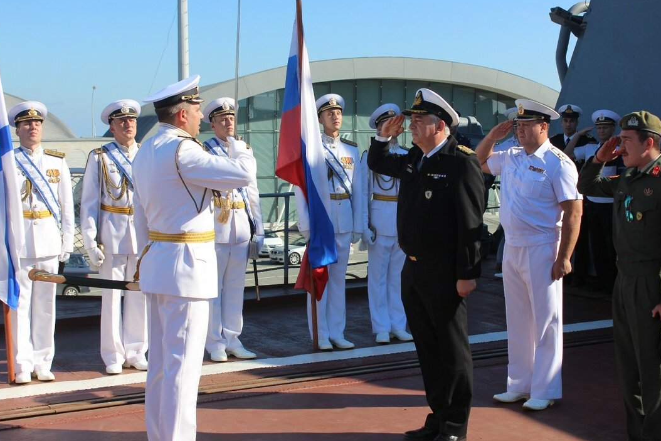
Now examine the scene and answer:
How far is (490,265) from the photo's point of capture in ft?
34.3

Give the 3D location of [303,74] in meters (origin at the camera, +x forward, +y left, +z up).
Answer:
(6.52, 0.21, 1.14)

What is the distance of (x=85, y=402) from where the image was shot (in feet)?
16.6

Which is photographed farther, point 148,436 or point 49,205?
point 49,205

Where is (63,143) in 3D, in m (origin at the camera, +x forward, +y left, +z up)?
(20.34, 6.54, 1.89)

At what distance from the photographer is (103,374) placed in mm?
5814

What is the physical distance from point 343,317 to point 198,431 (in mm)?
2309

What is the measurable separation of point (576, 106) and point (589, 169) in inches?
187

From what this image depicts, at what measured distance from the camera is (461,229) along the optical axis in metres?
4.23

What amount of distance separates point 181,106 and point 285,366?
2.61 metres

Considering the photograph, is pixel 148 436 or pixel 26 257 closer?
pixel 148 436

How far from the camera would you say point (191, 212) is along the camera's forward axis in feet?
12.7

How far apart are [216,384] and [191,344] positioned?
1.72 m

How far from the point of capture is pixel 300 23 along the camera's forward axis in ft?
21.5

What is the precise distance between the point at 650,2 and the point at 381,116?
397cm

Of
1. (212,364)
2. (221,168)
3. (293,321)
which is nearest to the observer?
(221,168)

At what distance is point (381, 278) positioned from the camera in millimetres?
6922

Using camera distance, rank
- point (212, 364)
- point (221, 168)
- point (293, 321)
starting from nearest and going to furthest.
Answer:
point (221, 168) < point (212, 364) < point (293, 321)

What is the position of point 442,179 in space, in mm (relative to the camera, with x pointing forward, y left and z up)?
(4304, -578, 211)

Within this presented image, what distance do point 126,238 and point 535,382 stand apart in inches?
117

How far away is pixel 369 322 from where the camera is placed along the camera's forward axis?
7560 mm

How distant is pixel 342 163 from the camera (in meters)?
6.78

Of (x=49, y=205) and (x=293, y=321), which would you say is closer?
(x=49, y=205)
